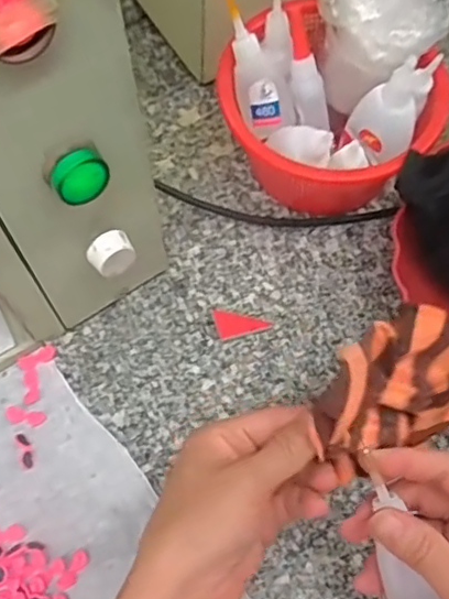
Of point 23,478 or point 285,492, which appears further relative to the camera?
point 23,478

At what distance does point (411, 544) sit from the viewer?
0.261m

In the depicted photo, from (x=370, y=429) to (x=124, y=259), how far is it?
6.70 inches

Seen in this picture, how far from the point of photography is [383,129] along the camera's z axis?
0.427m

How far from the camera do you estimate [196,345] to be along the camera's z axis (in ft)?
1.400

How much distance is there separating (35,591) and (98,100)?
26.8 centimetres

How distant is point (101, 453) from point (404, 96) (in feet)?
0.978

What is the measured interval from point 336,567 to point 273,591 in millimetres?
41

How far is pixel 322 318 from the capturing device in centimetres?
43.5

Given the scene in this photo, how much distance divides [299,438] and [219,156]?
278mm

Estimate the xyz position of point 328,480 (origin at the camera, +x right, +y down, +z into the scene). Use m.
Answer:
(0.052, 0.091, 0.294)

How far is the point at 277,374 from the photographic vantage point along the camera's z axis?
1.366 feet

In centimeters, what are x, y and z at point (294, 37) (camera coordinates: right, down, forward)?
(4.7, -16.6, 44.4)

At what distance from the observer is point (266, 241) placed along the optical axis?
0.466m

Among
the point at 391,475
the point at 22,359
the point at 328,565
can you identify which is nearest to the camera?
the point at 391,475

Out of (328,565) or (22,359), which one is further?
(22,359)

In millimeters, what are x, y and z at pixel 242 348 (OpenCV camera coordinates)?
(13, 37, 426)

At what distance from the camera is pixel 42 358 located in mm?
421

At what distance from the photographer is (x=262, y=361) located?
0.421m

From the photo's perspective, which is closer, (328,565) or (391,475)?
(391,475)

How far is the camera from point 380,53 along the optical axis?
415 millimetres

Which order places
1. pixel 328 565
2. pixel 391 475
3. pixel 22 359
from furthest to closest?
1. pixel 22 359
2. pixel 328 565
3. pixel 391 475

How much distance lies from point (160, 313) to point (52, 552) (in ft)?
0.568
